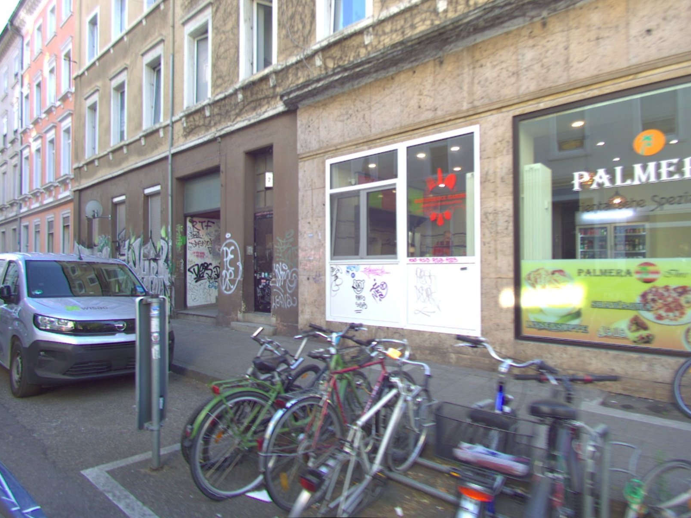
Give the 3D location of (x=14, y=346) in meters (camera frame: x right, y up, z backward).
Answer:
(-4.19, -1.07, -5.38)

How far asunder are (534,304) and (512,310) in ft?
0.86

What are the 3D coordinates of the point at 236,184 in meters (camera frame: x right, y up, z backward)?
(-2.45, 1.61, -9.55)

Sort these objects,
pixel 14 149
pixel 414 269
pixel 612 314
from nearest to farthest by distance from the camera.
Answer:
pixel 612 314 → pixel 414 269 → pixel 14 149

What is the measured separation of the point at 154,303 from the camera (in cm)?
614

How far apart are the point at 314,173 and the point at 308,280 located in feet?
6.25

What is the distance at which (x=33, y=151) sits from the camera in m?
21.3

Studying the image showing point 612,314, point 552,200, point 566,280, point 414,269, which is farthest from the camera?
point 414,269

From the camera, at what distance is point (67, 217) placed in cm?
1763

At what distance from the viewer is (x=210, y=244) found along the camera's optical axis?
40.1 ft

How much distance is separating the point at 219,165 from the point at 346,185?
12.3 ft

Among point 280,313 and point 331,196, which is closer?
point 331,196

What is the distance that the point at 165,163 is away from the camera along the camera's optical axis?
38.9 ft

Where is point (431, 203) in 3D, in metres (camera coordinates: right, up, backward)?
(1.24, 0.77, -6.25)

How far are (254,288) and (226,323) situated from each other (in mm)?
984

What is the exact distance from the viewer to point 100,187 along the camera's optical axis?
15.2m

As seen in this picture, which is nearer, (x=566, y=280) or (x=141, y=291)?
(x=566, y=280)

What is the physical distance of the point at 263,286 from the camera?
9.39 m

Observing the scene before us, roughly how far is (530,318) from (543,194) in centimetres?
154

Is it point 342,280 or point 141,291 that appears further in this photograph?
point 342,280

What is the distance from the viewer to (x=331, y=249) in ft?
24.7

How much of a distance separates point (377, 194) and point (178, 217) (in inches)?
266

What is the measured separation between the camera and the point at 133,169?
13.3 metres
